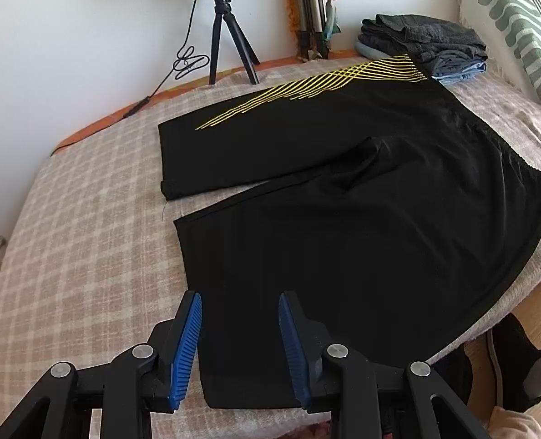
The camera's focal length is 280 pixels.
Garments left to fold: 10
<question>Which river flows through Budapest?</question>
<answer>The Danube</answer>
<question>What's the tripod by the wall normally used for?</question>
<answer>It's normally used to hold a camera or similar device steady.</answer>
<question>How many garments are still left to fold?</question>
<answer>10 garments</answer>
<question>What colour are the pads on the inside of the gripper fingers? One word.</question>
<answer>Blue</answer>
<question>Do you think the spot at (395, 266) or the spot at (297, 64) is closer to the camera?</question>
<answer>the spot at (395, 266)</answer>
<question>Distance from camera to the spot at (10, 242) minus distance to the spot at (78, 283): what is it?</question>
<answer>71 mm</answer>
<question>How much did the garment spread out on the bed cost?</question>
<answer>I can't tell its price from the photo.</answer>
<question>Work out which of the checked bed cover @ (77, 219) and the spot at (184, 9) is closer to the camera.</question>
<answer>the checked bed cover @ (77, 219)</answer>
